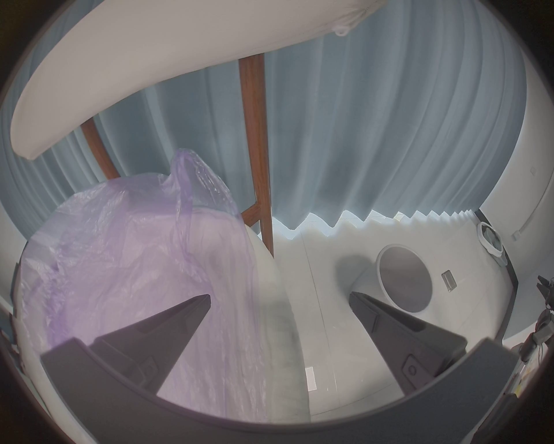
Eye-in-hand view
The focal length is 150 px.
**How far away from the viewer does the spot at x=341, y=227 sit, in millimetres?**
approx. 785 millimetres

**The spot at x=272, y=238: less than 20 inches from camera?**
yes

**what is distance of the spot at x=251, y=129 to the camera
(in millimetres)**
approx. 149 millimetres

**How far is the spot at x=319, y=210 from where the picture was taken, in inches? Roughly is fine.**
approx. 26 inches

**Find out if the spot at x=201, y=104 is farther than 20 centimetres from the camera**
yes

